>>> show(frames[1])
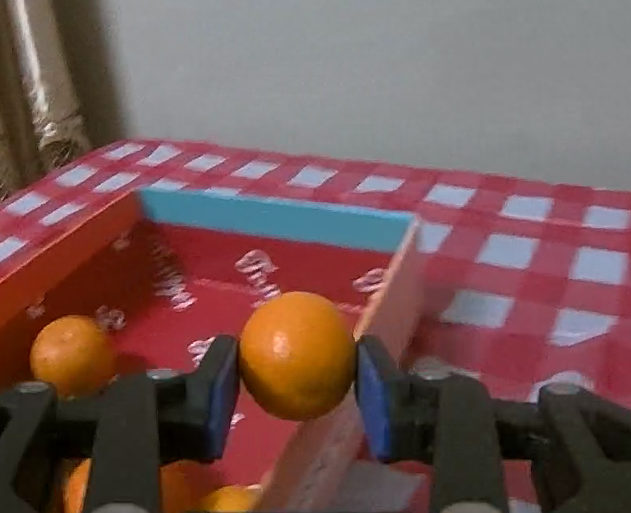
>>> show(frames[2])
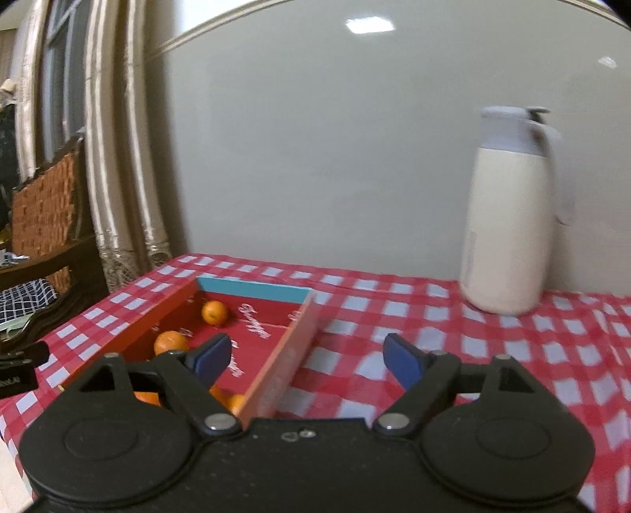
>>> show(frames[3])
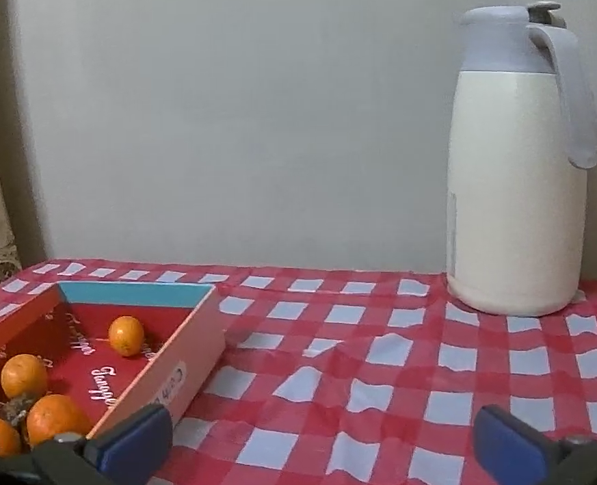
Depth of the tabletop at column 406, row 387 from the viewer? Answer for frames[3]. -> 335 millimetres
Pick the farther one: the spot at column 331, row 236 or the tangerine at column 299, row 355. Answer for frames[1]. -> The spot at column 331, row 236
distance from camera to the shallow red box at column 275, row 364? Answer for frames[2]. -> 225 millimetres
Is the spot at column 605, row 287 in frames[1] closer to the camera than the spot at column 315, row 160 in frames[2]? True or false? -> True
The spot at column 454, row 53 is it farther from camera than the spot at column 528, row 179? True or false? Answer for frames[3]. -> True
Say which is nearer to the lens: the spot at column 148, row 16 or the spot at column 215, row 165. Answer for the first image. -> The spot at column 215, row 165
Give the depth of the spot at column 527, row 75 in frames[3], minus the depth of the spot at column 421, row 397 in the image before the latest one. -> 287 millimetres
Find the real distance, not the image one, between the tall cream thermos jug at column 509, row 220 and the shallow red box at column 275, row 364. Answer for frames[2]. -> 296 millimetres
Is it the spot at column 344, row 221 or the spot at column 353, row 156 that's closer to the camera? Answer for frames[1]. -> The spot at column 344, row 221
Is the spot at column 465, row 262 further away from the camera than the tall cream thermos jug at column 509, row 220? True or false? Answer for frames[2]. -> True
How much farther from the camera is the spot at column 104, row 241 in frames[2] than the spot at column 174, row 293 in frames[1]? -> 276 millimetres
